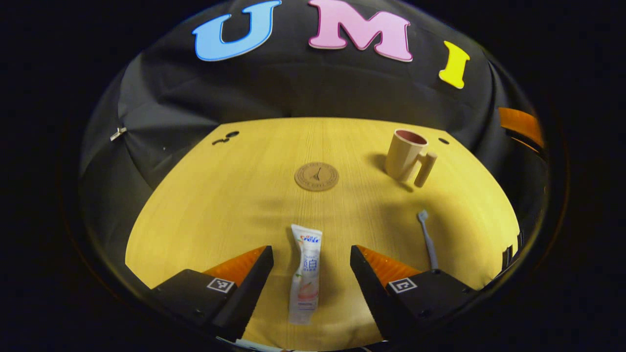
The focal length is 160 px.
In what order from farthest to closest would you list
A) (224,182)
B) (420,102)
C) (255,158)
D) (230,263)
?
(420,102)
(255,158)
(224,182)
(230,263)

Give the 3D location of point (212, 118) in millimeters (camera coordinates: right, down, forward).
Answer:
(-400, -282, 489)

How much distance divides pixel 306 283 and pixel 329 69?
588mm

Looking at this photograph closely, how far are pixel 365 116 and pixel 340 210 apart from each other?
479 millimetres

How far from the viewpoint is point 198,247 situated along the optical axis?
7.22 inches

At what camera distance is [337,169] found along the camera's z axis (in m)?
0.334

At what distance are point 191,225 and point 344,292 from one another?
0.913 ft

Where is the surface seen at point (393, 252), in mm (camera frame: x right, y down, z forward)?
(121, 121, 188)

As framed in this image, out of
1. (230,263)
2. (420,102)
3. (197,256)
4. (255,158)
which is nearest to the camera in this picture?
(230,263)

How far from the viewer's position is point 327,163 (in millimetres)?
353

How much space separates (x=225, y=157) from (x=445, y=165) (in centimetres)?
65.4

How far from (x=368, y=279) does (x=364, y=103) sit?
0.593 metres

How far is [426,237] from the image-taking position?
0.194 metres

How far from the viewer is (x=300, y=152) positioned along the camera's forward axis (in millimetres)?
382

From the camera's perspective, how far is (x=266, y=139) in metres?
0.437

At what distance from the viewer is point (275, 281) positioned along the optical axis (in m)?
0.161

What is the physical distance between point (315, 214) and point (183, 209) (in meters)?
0.271

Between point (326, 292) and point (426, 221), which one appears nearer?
point (326, 292)

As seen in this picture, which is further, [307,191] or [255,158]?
[255,158]

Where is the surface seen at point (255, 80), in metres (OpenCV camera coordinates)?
(-0.192, -0.378, 0.395)

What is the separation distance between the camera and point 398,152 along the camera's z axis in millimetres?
272

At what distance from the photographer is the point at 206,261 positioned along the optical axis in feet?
0.550

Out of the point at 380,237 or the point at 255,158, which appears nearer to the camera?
the point at 380,237
